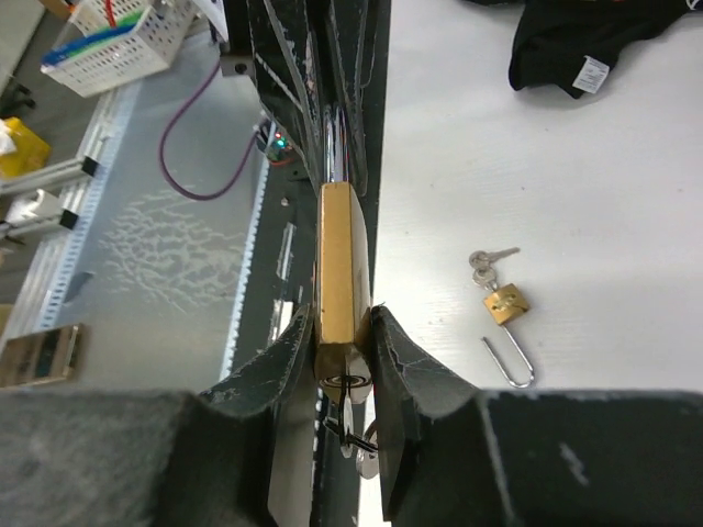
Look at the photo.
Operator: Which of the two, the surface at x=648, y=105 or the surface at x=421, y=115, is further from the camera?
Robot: The surface at x=421, y=115.
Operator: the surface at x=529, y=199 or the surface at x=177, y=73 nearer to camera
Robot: The surface at x=529, y=199.
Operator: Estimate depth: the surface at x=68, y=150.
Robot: Around 102.1 inches.
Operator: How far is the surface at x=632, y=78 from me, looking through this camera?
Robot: Around 15.9 inches.
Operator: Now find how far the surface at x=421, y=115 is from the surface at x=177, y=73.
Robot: Around 20.3 inches.
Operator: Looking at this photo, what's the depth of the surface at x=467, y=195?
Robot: Around 16.9 inches.
